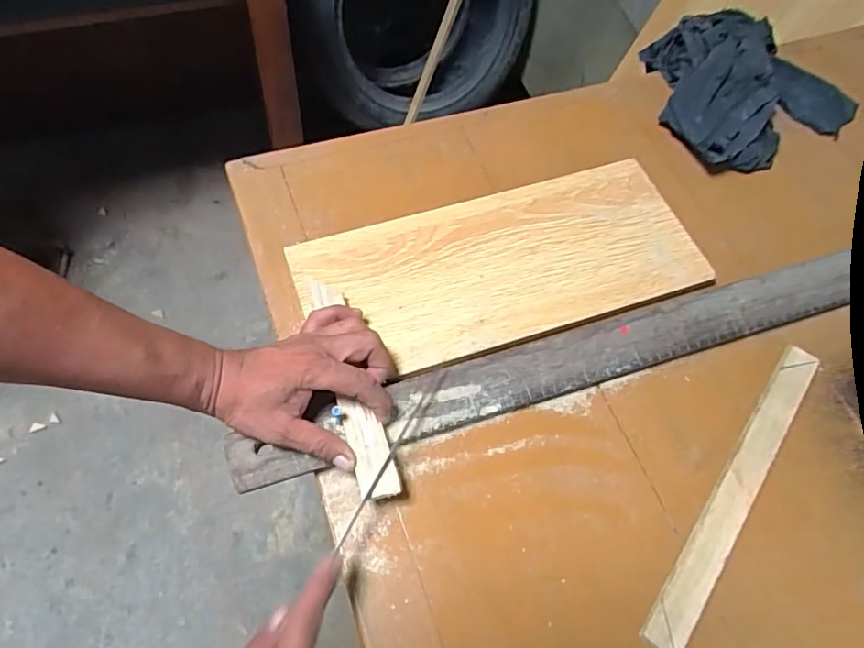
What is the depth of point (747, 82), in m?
0.618
